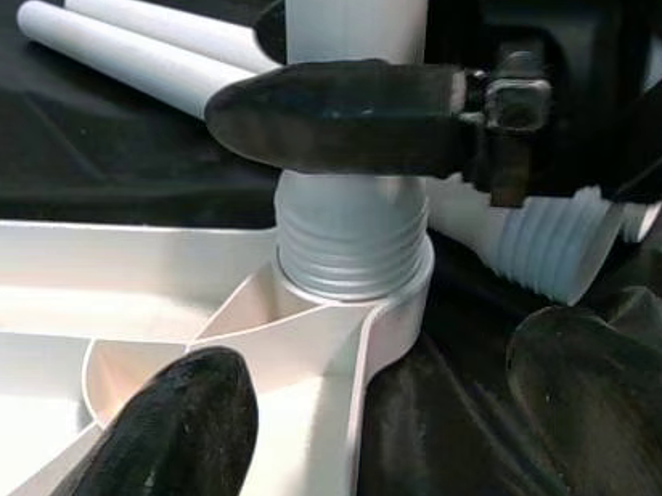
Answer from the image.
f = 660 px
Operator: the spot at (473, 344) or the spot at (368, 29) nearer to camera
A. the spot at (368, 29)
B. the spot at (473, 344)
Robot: A
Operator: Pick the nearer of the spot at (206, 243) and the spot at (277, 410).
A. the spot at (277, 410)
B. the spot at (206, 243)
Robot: A
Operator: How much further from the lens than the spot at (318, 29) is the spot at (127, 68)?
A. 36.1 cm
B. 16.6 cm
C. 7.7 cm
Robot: B
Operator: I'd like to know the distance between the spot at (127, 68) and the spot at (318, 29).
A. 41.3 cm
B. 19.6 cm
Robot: B
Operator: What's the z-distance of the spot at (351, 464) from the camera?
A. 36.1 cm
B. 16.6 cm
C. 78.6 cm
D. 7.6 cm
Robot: B
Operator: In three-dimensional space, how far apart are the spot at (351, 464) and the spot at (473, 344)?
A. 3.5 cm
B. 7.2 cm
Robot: B
